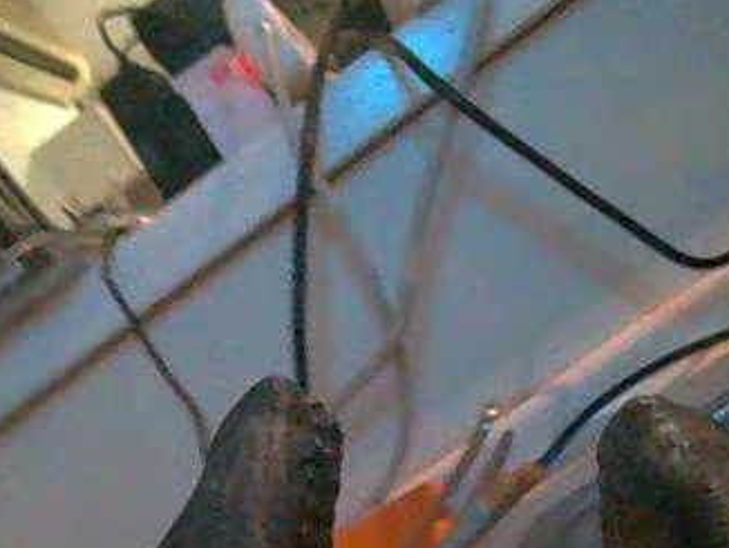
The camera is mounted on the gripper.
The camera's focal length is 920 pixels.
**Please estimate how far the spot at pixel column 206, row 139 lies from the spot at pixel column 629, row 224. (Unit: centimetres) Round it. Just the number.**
26

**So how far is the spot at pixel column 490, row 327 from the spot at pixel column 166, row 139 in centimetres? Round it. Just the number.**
22

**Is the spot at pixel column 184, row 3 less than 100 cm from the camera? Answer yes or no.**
Yes.

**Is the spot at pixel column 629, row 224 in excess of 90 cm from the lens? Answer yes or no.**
No.

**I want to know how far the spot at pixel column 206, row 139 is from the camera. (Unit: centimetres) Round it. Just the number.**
54

